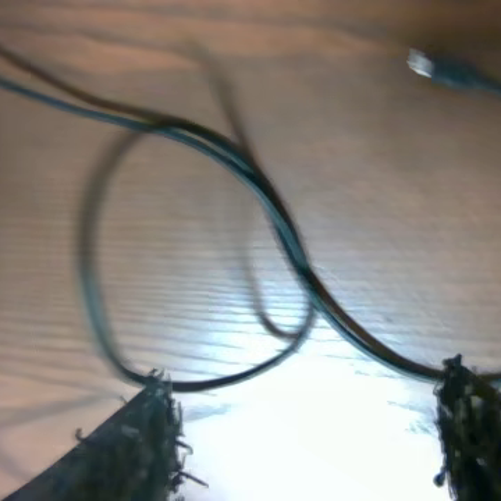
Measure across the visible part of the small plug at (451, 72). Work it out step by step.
Physical size ≈ 3.6 cm
Edges: (407, 58), (483, 83)
Size in the image = √((483 - 407)² + (83 - 58)²) = 80 px
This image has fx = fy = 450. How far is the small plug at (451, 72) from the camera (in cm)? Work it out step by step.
Distance = focal length × physical size / size in the image = 450 × 3.6 / 80 = 20.2 cm
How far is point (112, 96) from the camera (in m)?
0.235
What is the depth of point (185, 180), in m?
0.235
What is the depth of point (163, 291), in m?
0.246
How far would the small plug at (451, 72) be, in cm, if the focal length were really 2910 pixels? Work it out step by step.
Distance = focal length × physical size / size in the image = 2910 × 3.6 / 80 = 130.9 cm
